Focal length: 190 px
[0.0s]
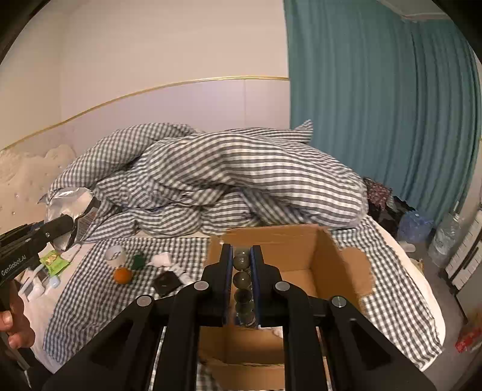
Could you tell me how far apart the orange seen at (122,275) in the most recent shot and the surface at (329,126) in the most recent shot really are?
approximately 167.2 cm

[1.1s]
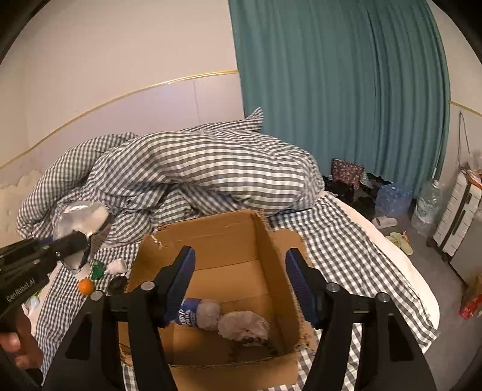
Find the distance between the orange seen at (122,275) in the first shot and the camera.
approximately 41.9 cm

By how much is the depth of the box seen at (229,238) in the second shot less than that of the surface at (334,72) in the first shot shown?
71.2 cm

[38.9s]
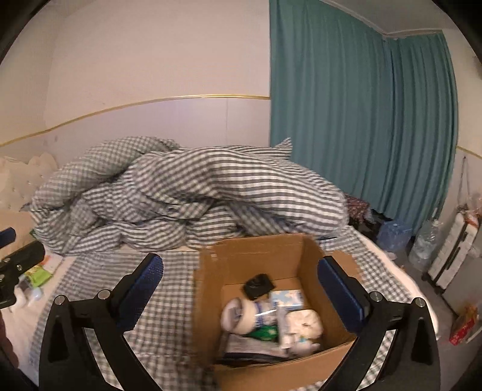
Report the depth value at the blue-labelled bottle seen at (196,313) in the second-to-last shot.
approximately 28.0 cm

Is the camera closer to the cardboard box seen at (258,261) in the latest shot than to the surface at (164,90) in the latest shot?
yes

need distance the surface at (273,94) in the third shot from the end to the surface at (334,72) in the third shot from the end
approximately 60.8 cm

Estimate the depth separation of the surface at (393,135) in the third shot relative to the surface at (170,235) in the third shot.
approximately 96.2 cm

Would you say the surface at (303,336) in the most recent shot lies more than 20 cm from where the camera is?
yes

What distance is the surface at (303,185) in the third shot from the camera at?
approximately 46.3 cm

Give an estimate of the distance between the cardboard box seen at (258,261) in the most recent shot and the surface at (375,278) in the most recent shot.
approximately 35.7 cm

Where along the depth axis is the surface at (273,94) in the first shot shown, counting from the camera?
approximately 117.1 cm

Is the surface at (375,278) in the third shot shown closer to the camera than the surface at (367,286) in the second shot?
no

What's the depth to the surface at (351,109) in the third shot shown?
approximately 144.8 cm

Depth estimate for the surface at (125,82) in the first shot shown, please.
approximately 100.4 cm

